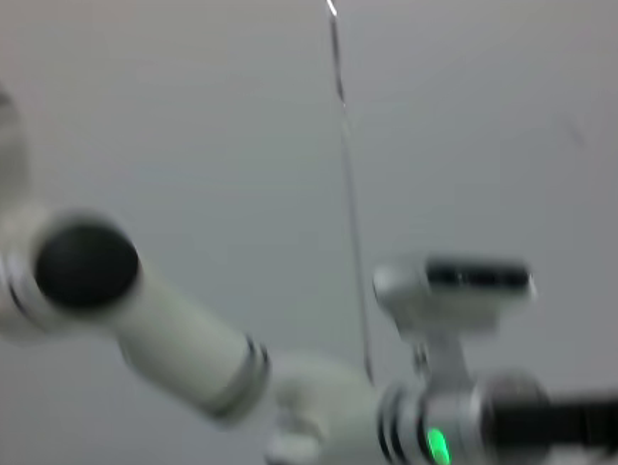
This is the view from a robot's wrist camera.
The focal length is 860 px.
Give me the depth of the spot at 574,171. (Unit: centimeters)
Roughly 88.6 cm from the viewpoint.
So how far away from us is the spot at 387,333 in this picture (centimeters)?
I'd estimate 87.4 cm.
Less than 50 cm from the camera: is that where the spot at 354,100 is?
No.
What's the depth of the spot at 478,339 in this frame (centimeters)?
Close to 87.4 cm.
